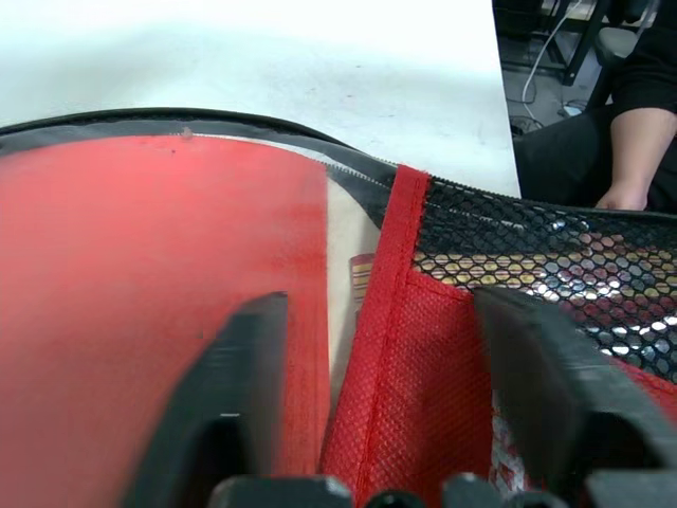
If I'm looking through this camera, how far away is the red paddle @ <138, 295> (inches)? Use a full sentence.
The distance from the camera to the red paddle @ <138, 295> is 4.4 inches.
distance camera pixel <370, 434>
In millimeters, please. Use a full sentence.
Pixel <370, 434> has a depth from the camera of 88 millimeters.
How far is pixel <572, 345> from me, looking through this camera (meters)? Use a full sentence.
The distance between the lens and pixel <572, 345> is 0.071 meters.
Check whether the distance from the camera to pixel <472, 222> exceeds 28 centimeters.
No
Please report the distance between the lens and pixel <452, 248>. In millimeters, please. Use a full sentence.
From the viewpoint of this photo, pixel <452, 248> is 122 millimeters away.
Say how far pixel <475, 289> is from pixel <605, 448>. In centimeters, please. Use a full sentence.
The vector from pixel <475, 289> to pixel <605, 448> has a length of 5.1 centimeters.
